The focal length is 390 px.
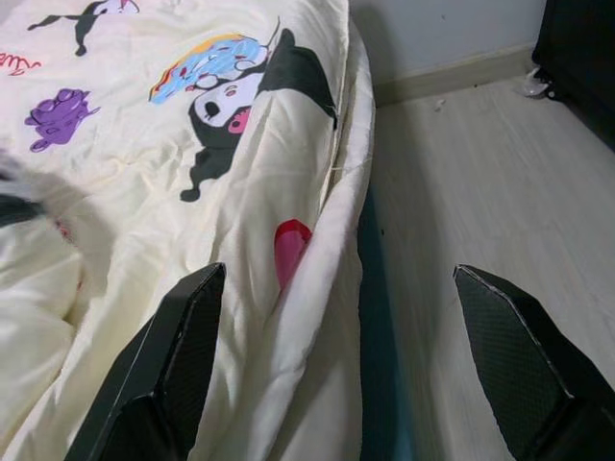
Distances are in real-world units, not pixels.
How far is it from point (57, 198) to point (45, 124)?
0.186 m

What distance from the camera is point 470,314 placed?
105mm

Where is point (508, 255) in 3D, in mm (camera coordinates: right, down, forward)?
(382, 50, 734)

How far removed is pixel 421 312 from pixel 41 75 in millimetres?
729

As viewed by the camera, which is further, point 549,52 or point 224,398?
point 549,52

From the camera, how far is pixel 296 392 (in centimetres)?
25.0

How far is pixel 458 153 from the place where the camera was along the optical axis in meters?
0.914

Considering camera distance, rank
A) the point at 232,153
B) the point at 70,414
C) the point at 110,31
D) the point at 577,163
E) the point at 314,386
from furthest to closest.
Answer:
1. the point at 577,163
2. the point at 110,31
3. the point at 232,153
4. the point at 314,386
5. the point at 70,414

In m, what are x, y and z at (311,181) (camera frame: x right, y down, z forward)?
(0.007, -0.036, 0.298)

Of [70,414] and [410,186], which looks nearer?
[70,414]

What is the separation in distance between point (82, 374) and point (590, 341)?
69.9 cm

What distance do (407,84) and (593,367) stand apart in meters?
1.061

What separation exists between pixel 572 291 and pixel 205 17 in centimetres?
72.3

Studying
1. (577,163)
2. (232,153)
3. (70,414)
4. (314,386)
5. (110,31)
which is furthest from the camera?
(577,163)

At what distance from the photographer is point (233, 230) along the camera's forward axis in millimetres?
237

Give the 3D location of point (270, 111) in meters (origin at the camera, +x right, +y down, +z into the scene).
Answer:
(-0.025, -0.091, 0.310)

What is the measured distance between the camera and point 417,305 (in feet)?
2.366

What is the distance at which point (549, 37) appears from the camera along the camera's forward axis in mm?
869

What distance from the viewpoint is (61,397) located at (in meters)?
0.181

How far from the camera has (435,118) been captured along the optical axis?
39.47 inches

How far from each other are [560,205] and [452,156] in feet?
0.803

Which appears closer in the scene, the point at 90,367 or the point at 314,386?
the point at 90,367

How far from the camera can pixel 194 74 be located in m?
0.483
